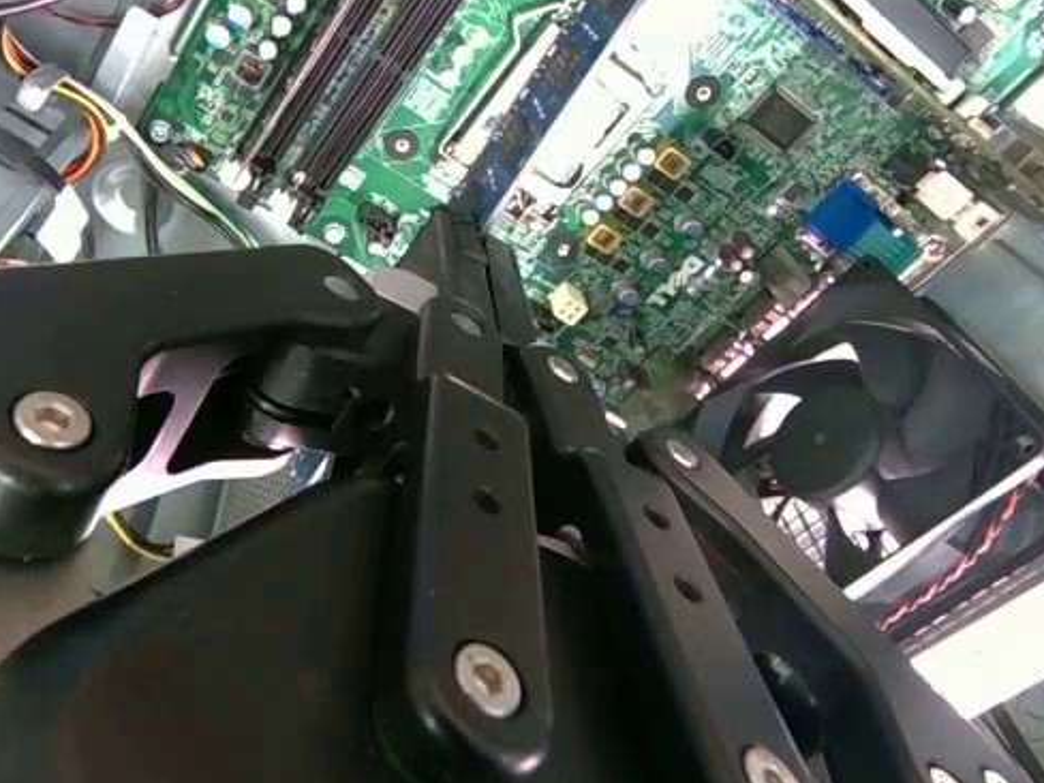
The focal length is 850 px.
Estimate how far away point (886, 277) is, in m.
0.259
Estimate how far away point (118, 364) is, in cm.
8.5
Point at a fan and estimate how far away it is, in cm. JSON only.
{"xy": [871, 433], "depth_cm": 24.0}
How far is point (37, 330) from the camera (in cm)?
8.4
